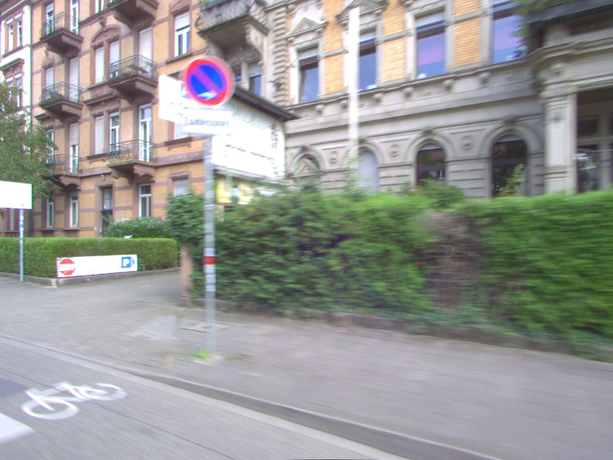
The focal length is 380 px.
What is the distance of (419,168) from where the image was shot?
460 inches

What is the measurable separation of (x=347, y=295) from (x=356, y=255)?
68 cm

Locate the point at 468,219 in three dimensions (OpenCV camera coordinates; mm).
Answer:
(2235, -139, 5048)

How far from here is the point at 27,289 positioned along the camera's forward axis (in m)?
10.9

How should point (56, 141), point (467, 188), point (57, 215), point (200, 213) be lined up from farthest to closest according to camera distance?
point (57, 215)
point (56, 141)
point (467, 188)
point (200, 213)

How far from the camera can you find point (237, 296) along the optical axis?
281 inches

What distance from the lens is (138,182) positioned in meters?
18.9

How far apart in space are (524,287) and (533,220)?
32.4 inches

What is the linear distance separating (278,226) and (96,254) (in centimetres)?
856

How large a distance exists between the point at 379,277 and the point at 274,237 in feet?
6.38

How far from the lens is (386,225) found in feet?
18.0

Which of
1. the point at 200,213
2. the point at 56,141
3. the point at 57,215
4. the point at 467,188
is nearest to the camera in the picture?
the point at 200,213

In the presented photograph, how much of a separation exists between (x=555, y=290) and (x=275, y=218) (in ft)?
13.1

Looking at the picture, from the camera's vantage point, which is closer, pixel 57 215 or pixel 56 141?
pixel 56 141

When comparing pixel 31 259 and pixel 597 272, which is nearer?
pixel 597 272

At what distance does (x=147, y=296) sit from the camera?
374 inches

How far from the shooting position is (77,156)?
2113cm

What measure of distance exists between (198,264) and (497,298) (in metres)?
5.56

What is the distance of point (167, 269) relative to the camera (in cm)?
1442

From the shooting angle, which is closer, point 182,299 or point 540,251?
point 540,251

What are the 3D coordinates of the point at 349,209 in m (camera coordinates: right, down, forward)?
(0.68, -0.31, 5.89)

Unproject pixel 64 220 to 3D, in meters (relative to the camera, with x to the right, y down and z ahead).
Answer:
(-13.77, -0.49, 22.40)

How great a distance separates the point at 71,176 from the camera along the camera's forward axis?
68.3 feet
